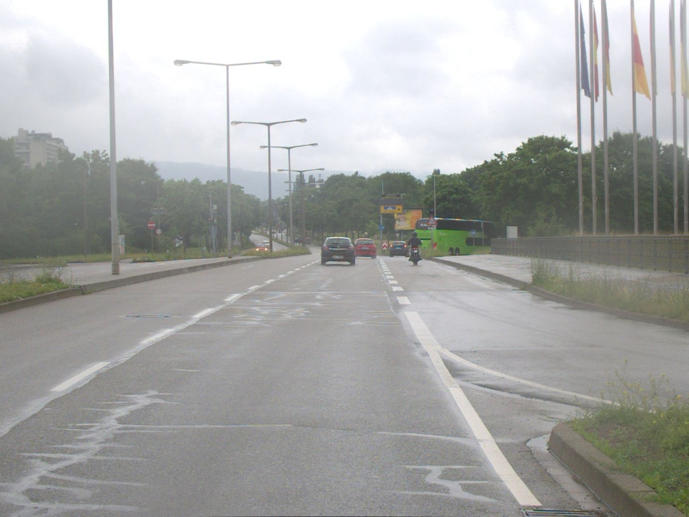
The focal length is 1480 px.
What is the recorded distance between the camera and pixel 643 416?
10545mm

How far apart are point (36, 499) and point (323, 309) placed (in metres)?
19.1

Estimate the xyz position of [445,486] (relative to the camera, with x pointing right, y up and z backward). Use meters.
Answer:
(0.61, -1.35, -8.83)

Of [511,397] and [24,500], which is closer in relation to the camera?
[24,500]

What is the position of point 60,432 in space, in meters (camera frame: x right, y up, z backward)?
(-2.07, -1.26, -10.71)

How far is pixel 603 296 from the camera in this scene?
29.9 metres

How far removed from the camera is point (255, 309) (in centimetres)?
2673

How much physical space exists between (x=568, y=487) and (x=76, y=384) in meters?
6.53

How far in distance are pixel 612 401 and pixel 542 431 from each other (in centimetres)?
212

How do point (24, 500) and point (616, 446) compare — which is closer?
point (24, 500)

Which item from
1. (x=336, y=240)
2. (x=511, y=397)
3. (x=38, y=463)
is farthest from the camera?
(x=336, y=240)

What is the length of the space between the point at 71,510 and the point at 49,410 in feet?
13.3

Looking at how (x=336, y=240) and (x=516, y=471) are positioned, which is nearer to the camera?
(x=516, y=471)

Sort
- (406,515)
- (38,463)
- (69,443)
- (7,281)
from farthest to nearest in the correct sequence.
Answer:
(7,281) > (69,443) > (38,463) > (406,515)

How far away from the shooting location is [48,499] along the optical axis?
8.14 m

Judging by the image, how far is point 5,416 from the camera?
1156 centimetres

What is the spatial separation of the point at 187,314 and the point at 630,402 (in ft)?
48.6

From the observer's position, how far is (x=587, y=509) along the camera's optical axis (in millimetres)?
8040

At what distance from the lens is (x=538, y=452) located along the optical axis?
32.9 feet

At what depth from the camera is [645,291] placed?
89.5 ft

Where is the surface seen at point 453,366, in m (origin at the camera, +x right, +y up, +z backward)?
(1.19, -1.17, -16.11)

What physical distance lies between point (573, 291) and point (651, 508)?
83.3ft

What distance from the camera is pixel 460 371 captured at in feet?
51.6
